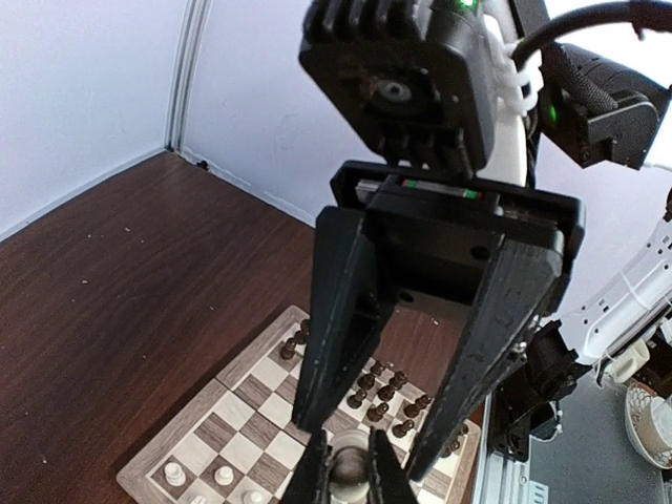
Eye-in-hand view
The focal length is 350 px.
1. Is the spot at (151, 275) nearer the camera than the spot at (226, 116), or is it the reverse? Format: JSON
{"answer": "spot at (151, 275)"}
2. Is it the spot at (280, 240) or the spot at (314, 407) that's farther from the camera? Format: JSON
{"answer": "spot at (280, 240)"}
3. What's the straight distance from the spot at (272, 222) over to the spot at (620, 456)? In inches, please. Format: JSON
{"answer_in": 29.7}
4. Length of the straight line joining the spot at (314, 407) and the spot at (151, 275)? In inches, please. Format: JSON
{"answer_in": 15.1}
5. How far is the spot at (620, 456) from me, looking through this camera? In inches, please. Format: JSON
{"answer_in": 17.2}
